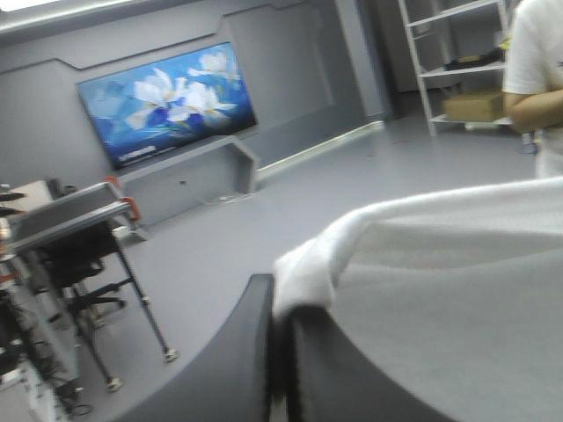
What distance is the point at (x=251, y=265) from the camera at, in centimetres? approximately 376.0 centimetres
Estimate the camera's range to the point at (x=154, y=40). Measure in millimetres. approximately 5286 millimetres
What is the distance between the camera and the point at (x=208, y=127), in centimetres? approximately 566.0 centimetres
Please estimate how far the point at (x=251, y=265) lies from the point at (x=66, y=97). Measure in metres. approximately 3.084 metres
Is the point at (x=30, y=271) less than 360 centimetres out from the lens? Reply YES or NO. YES
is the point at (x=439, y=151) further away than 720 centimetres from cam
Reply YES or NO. NO
